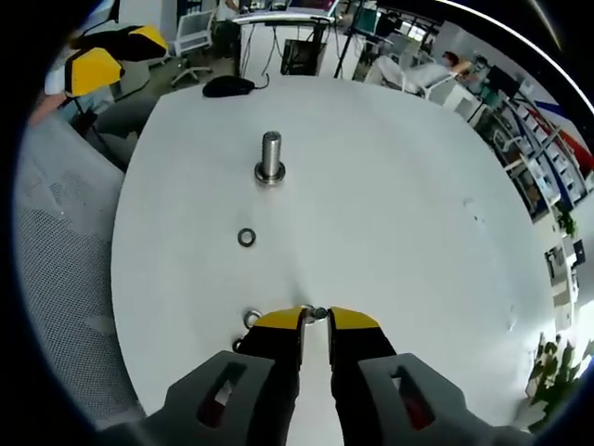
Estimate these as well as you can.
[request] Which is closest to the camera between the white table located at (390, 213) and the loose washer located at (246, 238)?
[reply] The loose washer
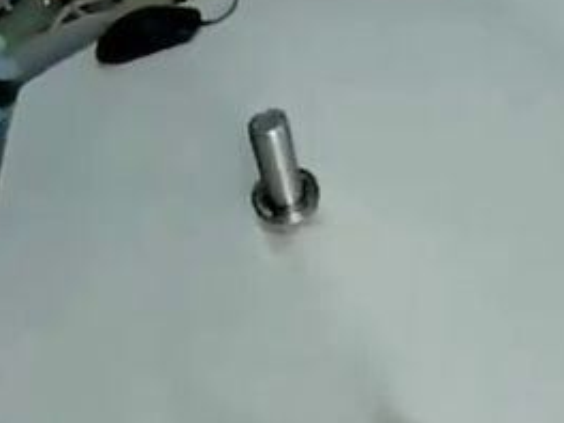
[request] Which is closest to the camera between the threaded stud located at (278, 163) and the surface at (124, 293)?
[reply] The threaded stud located at (278, 163)
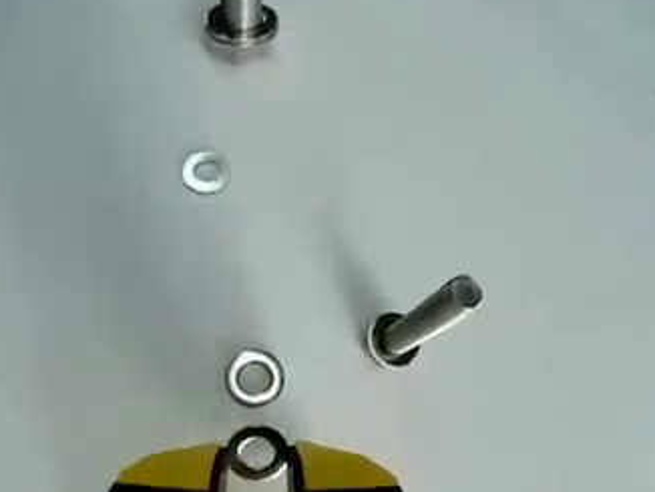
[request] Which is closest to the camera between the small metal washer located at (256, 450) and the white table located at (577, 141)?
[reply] The small metal washer
